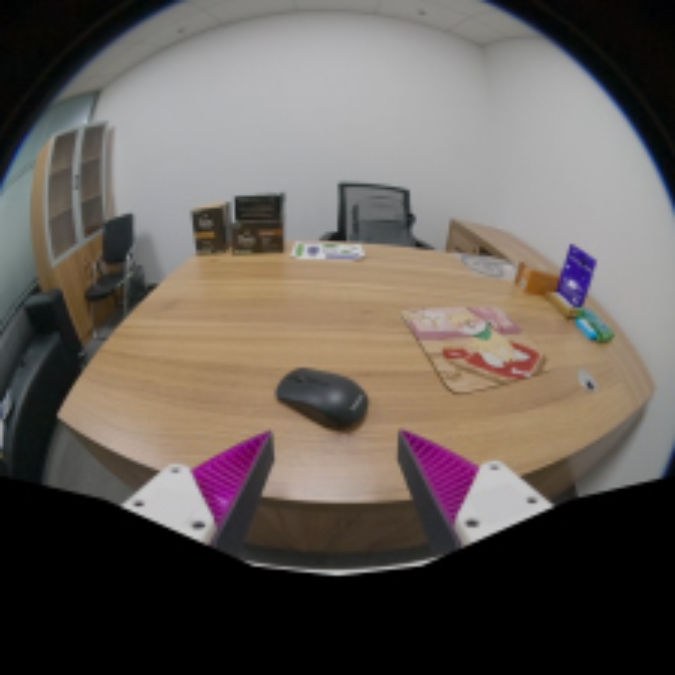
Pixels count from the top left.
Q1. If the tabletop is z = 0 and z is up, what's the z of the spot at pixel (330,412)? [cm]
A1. 2.1 centimetres.

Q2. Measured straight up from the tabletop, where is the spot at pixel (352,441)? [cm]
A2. 0.0 centimetres.

